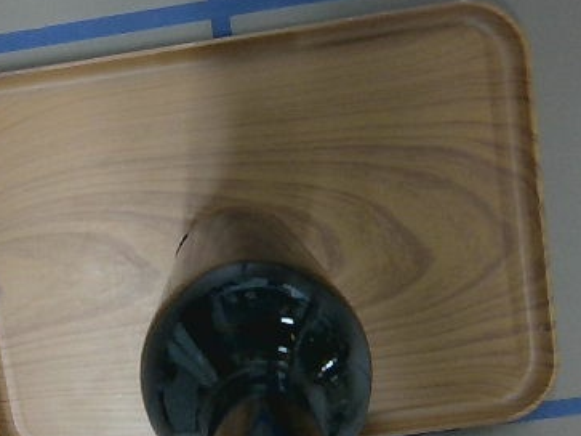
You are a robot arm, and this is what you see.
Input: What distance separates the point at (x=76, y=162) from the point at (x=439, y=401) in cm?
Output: About 24.0 cm.
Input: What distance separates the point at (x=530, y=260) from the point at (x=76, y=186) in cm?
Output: About 24.9 cm.
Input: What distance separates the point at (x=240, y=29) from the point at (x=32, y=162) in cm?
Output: About 13.3 cm.
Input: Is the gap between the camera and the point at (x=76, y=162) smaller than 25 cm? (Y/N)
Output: N
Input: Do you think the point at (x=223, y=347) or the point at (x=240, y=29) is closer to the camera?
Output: The point at (x=223, y=347) is nearer.
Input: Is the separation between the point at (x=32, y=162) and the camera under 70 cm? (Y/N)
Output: Y
